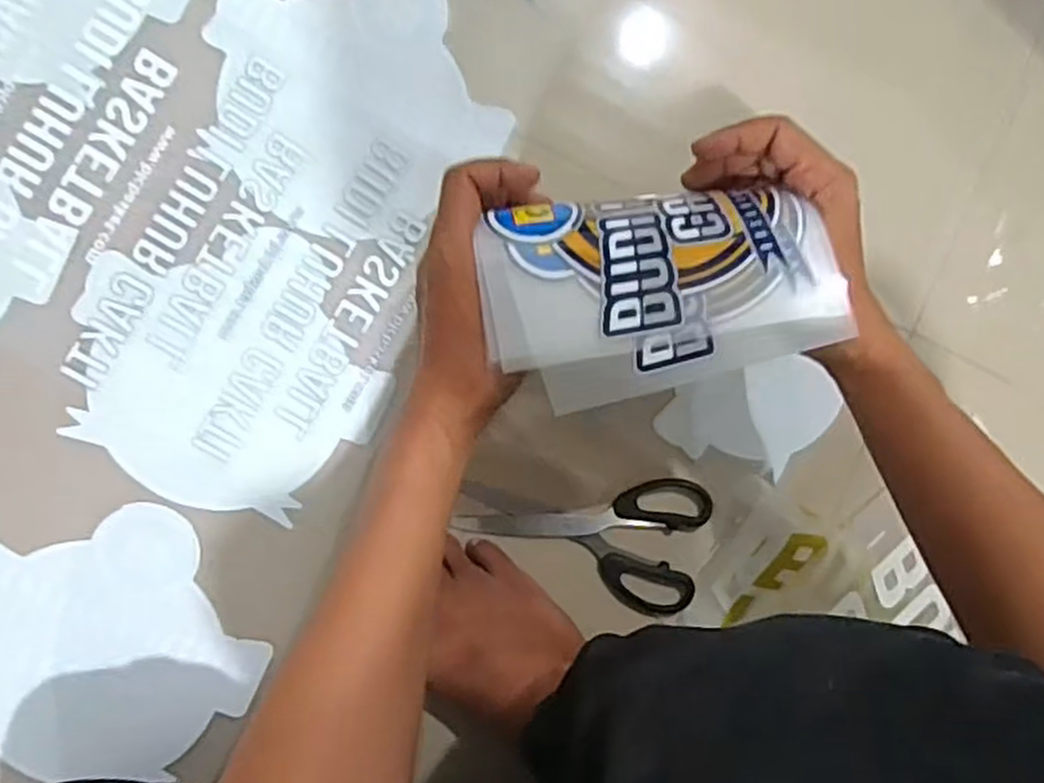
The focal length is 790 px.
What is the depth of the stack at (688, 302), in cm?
42.9
